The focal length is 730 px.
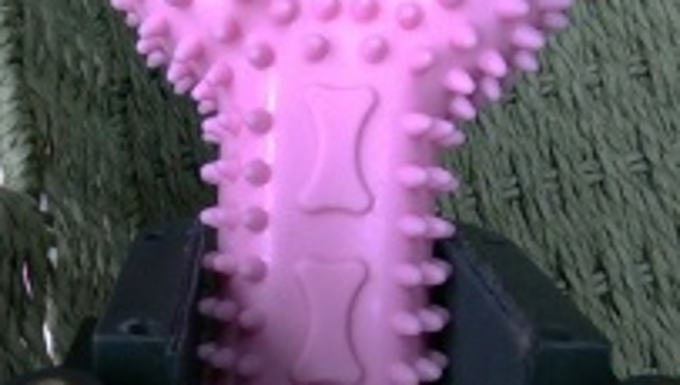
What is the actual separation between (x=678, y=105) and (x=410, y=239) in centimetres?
14.2

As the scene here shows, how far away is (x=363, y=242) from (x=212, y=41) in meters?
0.03

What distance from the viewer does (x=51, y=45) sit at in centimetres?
14.8

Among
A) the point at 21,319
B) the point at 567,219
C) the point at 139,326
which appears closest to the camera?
the point at 139,326

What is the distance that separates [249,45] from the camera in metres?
0.07

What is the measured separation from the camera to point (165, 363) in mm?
65

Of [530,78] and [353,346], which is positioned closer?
[353,346]

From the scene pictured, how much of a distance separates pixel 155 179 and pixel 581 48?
0.374ft

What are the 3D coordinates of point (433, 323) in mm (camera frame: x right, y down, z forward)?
(9, 13, 76)

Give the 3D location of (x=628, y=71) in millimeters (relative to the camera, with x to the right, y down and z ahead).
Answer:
(70, -30, 192)

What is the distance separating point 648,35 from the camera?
193 millimetres

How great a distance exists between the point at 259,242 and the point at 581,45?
5.71 inches

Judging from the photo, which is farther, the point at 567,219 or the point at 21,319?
the point at 567,219

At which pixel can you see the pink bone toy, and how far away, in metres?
(340, 122), 0.073 metres

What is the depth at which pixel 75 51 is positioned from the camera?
0.17 m

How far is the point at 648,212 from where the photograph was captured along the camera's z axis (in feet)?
0.62

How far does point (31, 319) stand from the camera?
92 mm

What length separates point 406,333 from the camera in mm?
73
